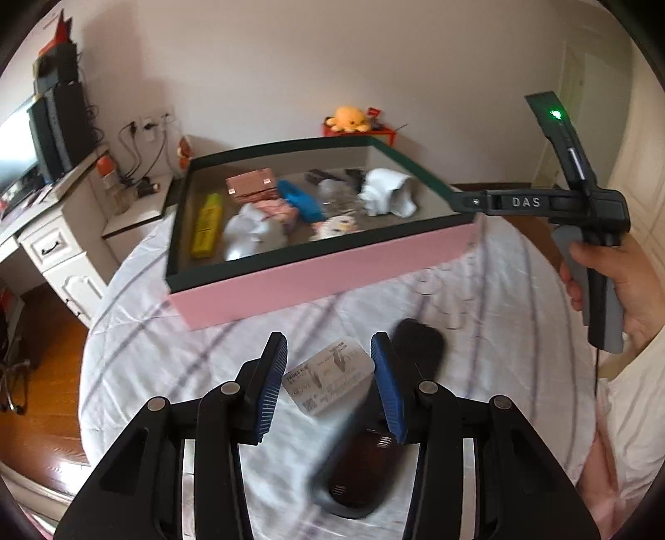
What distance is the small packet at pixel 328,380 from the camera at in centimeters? about 10.1cm
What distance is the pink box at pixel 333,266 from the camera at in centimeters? about 19.0cm
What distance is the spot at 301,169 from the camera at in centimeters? about 36.1cm
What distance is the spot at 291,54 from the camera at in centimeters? about 85.0cm
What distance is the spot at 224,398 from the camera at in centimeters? about 6.7cm
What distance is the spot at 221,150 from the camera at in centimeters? about 107.0cm
